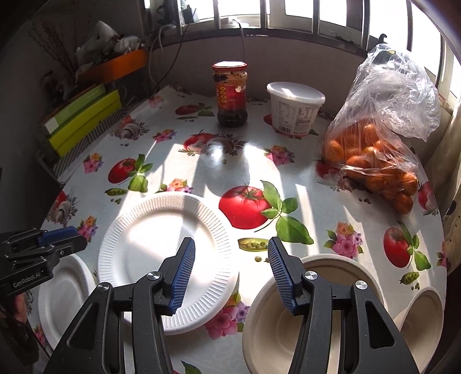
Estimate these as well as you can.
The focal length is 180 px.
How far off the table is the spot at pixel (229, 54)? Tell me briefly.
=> Its height is 0.132 m.
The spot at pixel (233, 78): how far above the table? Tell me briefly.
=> Its height is 0.109 m.
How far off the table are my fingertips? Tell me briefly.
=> I'd estimate 0.067 m.
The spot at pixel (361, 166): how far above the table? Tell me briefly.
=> Its height is 0.033 m.
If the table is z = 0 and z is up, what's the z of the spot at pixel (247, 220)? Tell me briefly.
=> It's 0.000 m up.
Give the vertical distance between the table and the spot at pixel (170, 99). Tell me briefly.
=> It's 0.018 m up.
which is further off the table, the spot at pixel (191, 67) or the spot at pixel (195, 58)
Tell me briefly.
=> It's the spot at pixel (195, 58).
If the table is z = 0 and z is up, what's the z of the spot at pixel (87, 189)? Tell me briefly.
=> It's 0.000 m up.
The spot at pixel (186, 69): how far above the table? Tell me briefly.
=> Its height is 0.092 m.
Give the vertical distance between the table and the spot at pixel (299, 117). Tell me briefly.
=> Its height is 0.046 m.
